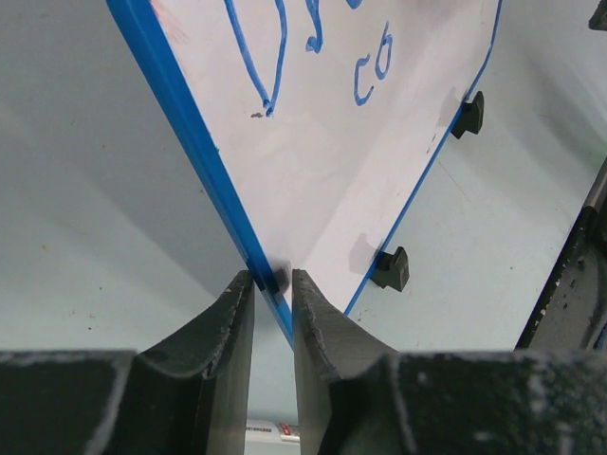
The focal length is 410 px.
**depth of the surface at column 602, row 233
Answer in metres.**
The camera is 0.381 m from the surface at column 602, row 233.

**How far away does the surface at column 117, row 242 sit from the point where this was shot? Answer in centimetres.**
Looks like 20.7 cm.

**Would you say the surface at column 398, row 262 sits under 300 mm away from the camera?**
Yes

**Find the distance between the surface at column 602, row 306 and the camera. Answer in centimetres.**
Somewhere near 36.3 cm.

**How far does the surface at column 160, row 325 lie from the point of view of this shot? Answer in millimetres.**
207 mm from the camera.

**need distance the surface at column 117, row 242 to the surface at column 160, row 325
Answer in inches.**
1.9 in

